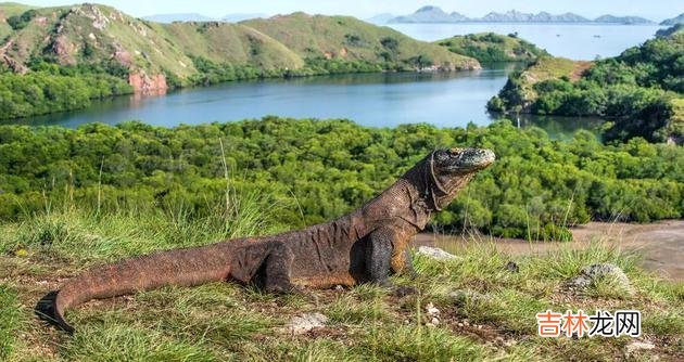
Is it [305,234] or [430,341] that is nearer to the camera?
[430,341]

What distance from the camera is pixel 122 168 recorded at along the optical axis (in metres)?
47.8

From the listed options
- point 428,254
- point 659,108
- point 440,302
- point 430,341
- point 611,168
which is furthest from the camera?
point 659,108

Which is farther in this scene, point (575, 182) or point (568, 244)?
point (575, 182)

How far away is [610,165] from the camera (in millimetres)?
52344

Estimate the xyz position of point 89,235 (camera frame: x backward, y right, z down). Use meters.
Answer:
(-6.52, -2.23, 0.48)

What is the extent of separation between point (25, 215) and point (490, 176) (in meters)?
41.9

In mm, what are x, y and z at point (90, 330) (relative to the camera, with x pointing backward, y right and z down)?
(-4129, -1403, 833)

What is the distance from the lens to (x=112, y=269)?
16.5 feet

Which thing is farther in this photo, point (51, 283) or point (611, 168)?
point (611, 168)

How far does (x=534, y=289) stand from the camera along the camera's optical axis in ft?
19.0

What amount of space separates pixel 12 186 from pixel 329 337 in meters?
38.7

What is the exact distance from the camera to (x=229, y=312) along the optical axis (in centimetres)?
465

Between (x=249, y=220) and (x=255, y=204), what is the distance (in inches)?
17.3

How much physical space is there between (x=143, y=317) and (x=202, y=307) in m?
0.42

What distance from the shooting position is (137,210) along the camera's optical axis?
8703 mm

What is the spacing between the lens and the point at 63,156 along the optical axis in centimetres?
5094

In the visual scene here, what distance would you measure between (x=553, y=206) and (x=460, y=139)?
20.5 meters

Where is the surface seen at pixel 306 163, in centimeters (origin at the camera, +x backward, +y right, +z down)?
(-5247, -250, -127)

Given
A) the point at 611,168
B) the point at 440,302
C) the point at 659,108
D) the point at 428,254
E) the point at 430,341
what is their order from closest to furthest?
the point at 430,341
the point at 440,302
the point at 428,254
the point at 611,168
the point at 659,108

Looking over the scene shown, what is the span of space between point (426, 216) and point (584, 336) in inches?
65.3

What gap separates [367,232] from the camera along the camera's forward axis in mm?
5793

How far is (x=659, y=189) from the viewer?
44.2 meters
